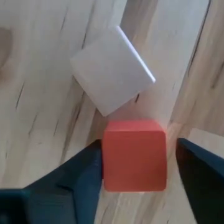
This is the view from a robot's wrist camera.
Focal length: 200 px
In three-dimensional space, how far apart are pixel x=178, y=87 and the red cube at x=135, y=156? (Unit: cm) 5.2 centimetres
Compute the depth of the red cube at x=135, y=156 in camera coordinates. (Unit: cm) 9.3 centimetres
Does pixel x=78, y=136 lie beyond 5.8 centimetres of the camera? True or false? true
